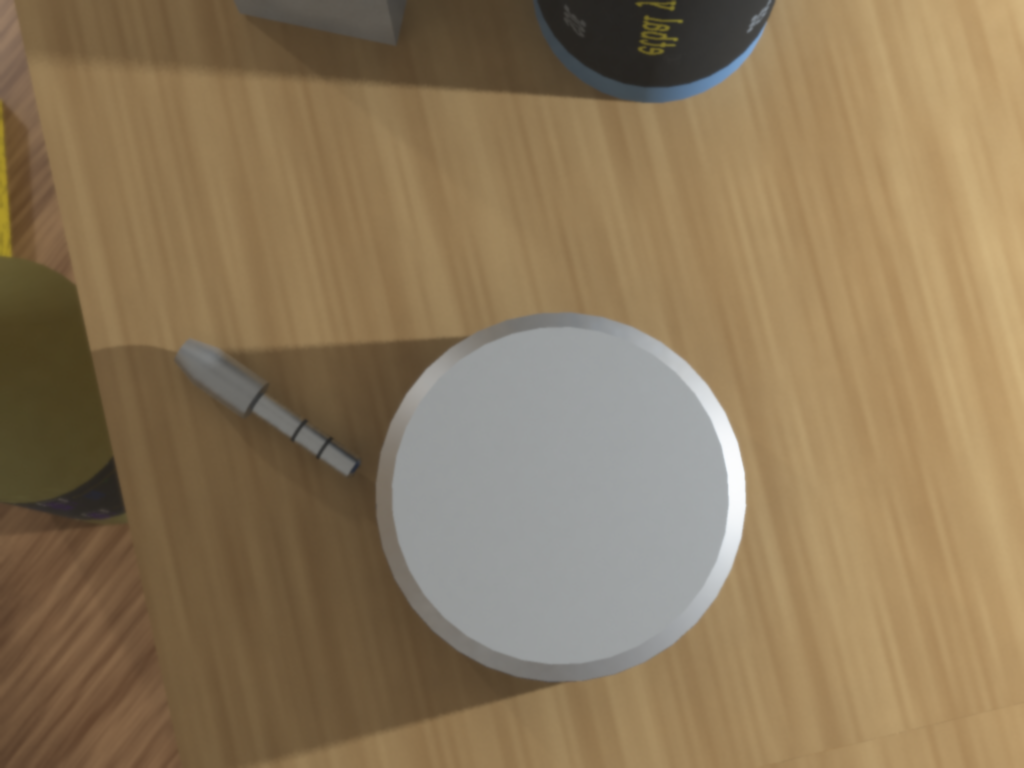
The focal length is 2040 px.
Before I do anything, I need to know how wide the can seen at (560, 497) is. Report lengths in cm. A rough figure will do. Digits only. Answer: 8
How far is the plug seen at (260, 403) from me, looking through this camera in cm? A rough figure will do. Digits only. Answer: 49
